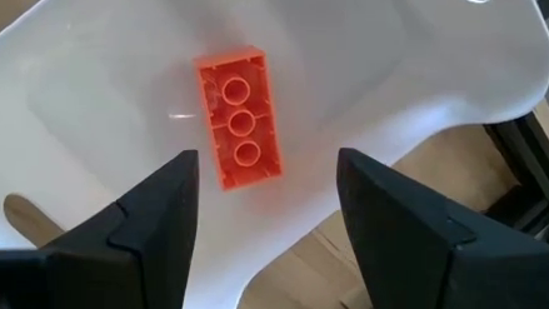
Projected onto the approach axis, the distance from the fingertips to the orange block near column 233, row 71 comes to 3.4in.
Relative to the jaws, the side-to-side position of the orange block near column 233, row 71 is 0.4in to the left.
